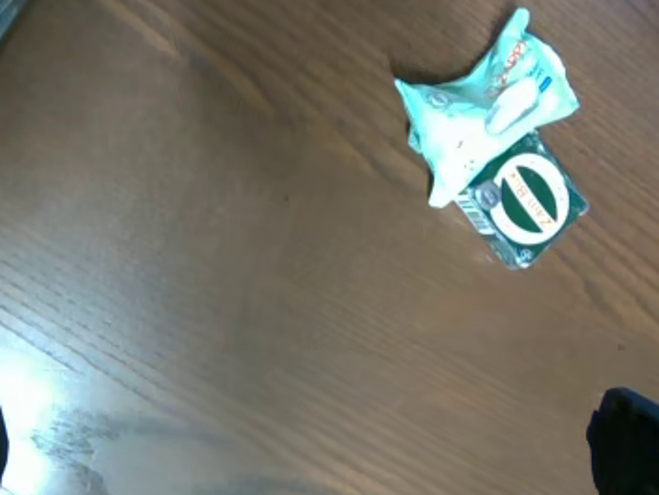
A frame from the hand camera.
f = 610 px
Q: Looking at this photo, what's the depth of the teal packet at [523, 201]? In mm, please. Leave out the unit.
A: 376
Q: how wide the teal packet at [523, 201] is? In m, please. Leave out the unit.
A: 0.066
